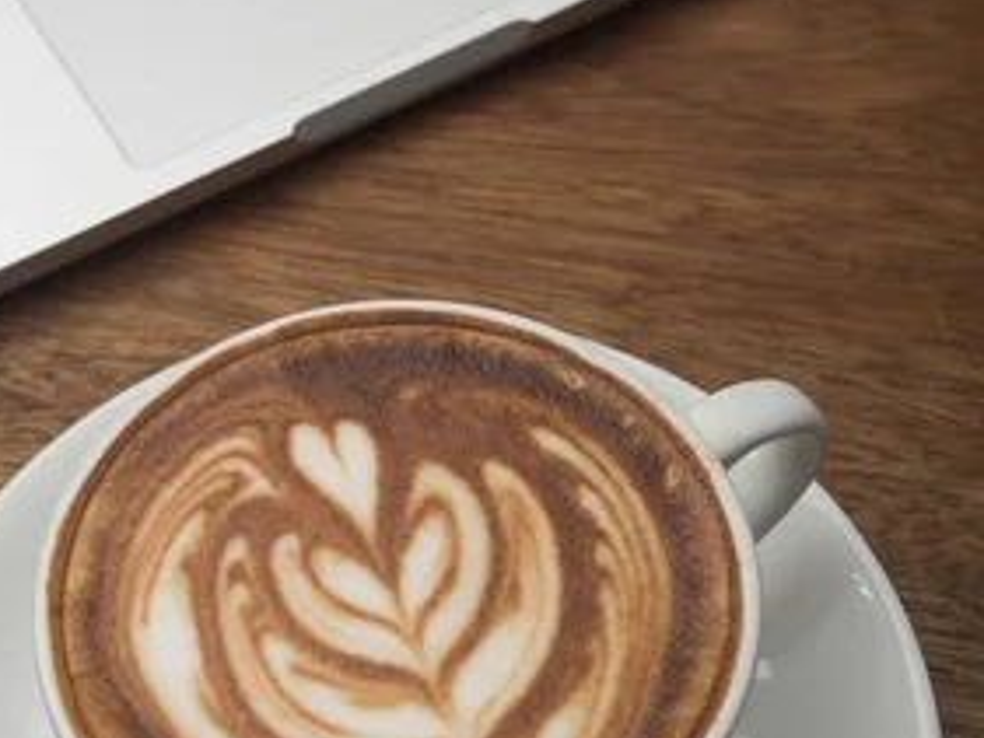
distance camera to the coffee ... 48 cm
